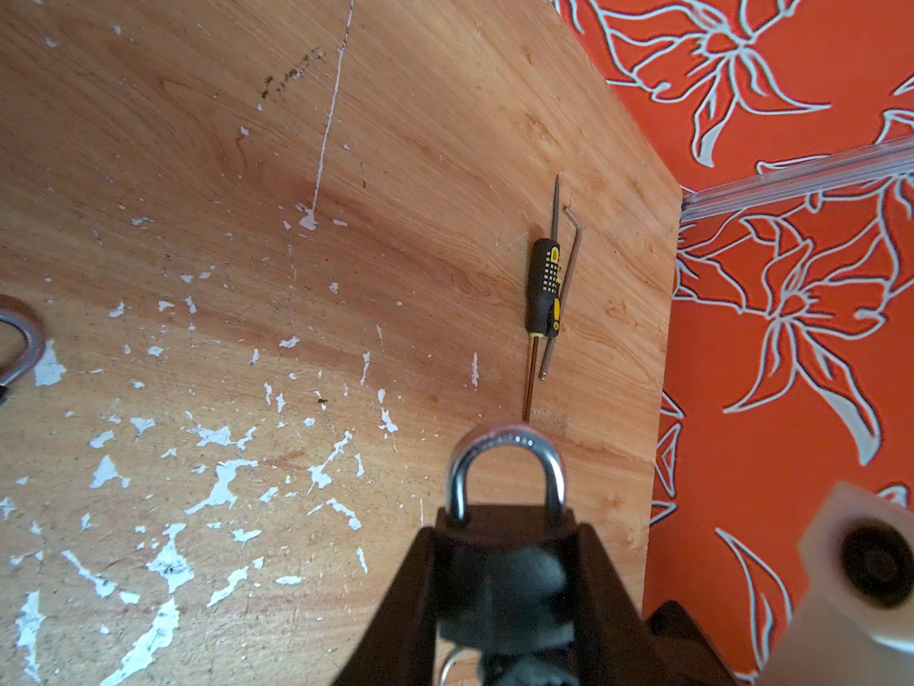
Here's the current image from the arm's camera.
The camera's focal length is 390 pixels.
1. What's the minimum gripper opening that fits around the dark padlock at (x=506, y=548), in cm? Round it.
3 centimeters
